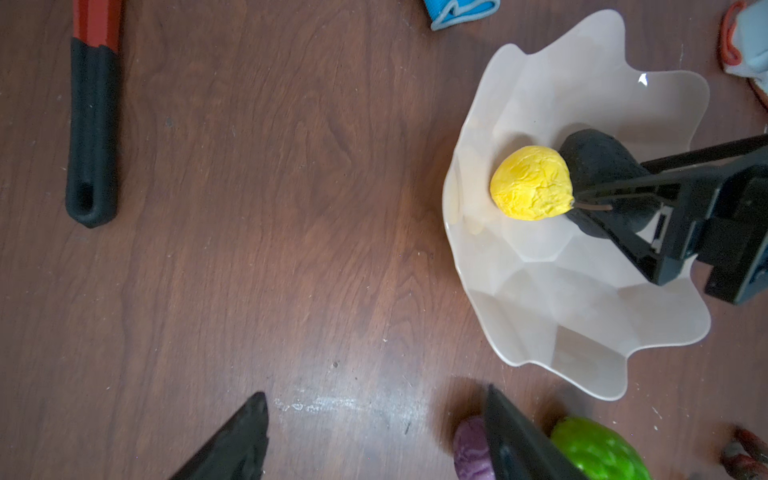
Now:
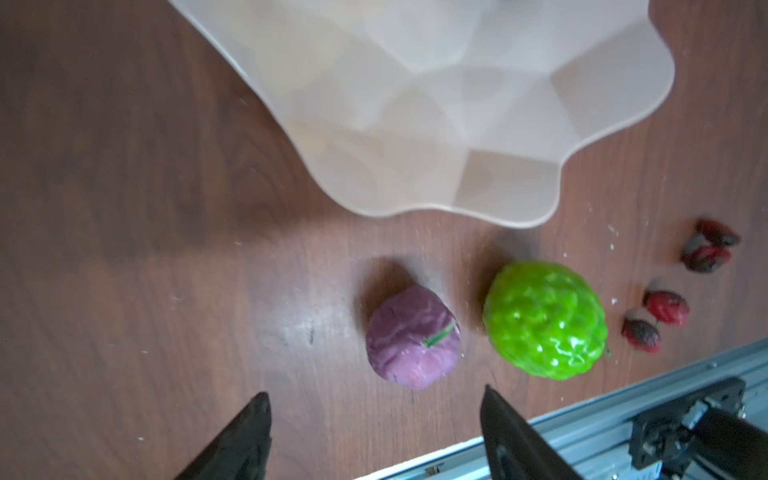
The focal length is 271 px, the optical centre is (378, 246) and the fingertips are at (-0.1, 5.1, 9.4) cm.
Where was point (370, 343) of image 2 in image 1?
[461, 451]
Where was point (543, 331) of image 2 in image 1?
out of view
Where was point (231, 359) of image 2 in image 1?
[348, 426]
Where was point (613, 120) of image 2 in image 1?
[666, 340]
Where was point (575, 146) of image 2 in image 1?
[637, 348]
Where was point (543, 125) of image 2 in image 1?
[614, 325]
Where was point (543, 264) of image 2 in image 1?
[599, 426]
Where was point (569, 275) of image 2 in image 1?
[625, 445]
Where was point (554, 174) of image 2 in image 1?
[622, 365]
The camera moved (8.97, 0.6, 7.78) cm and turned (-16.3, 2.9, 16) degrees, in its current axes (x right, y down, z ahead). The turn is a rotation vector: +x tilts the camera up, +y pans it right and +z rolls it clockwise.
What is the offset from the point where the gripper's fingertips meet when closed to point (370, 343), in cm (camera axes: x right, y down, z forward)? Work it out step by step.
Match in image 1: (461, 451)
Lens distortion: small
With the camera's turn undone = (461, 451) rotated by (16.3, -2.9, -16) degrees = (471, 325)
Disparity in x = 471 - 370 = 101 px
Pixels from centre = 471 - 378 = 93 px
Depth = (focal length · move right - pixels from centre · move ahead) / disparity = (271 · 8.97 - 93 · 7.78) / 101 = (2430.87 - 723.54) / 101 = 1707.33 / 101 = 16.9 cm
Right of the camera ≈ -0.5 cm
Down from the camera ≈ 5.7 cm
From the fingertips = (right, down, depth) - fingertips = (-0.5, 5.7, 16.9) - (-0.1, 5.1, 9.4) = (-0.4, 0.6, 7.5) cm
Is that point where the fingertips would close? no
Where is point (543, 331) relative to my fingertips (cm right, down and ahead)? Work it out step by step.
Match in image 1: out of view, so can't triangulate
Depth by eye ≈ 17.2 cm
Right of the camera ≈ 10.5 cm
Down from the camera ≈ 5.0 cm
From the fingertips = (right, down, depth) - fingertips = (10.5, 5.0, 17.2) - (-0.1, 5.1, 9.4) = (10.6, -0.1, 7.8) cm
Is that point where the fingertips would close? no
